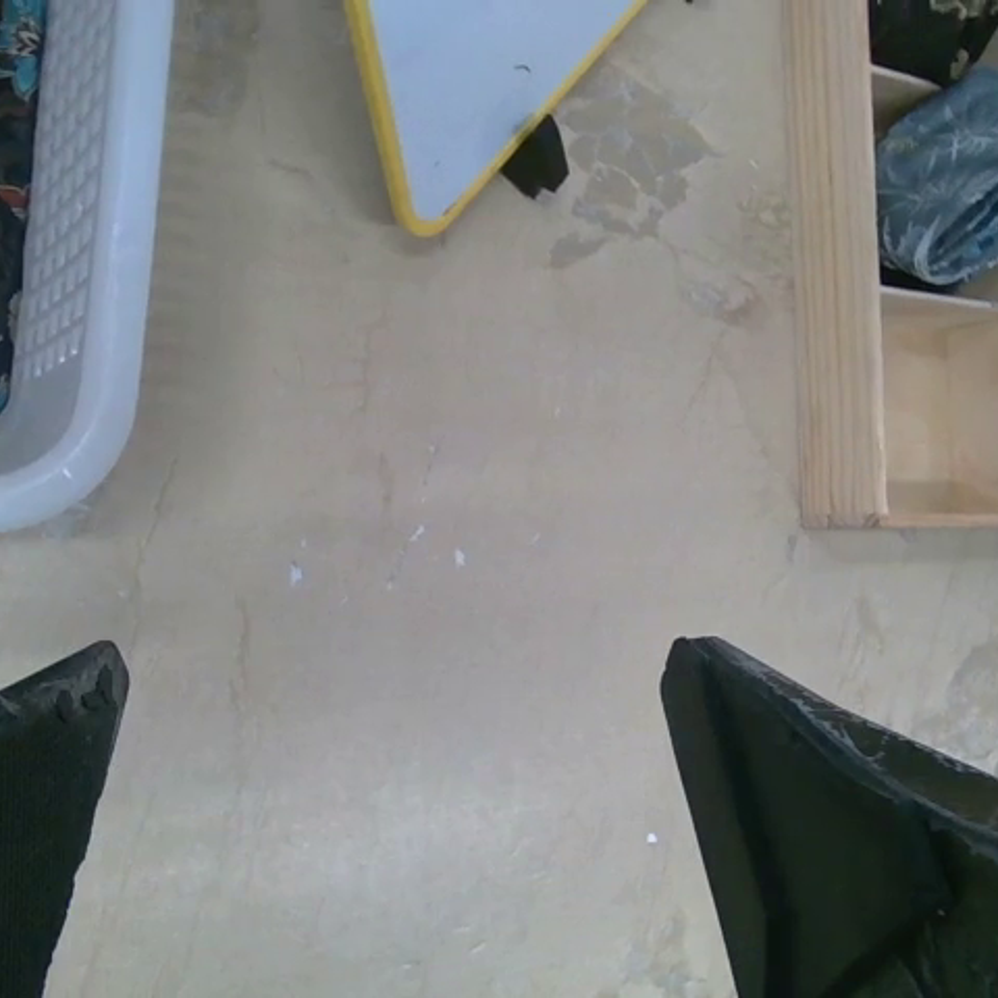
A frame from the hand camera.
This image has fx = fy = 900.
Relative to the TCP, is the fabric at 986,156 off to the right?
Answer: yes
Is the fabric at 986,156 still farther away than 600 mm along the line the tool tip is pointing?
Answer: no
